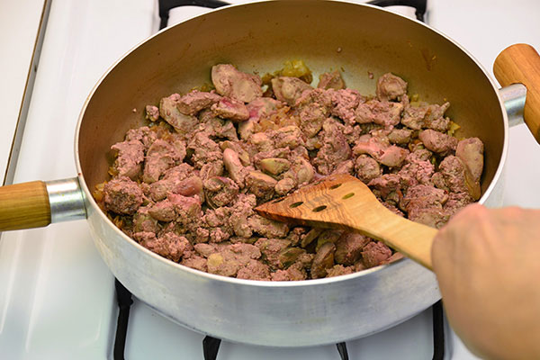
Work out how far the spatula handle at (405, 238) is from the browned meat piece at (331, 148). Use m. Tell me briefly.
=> Around 0.18 m.
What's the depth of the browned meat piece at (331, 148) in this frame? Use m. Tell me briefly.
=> The depth is 0.67 m.
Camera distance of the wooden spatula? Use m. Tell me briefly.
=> Maybe 0.57 m.
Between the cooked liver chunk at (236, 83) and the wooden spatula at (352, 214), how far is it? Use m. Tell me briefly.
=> Best guess: 0.19 m.
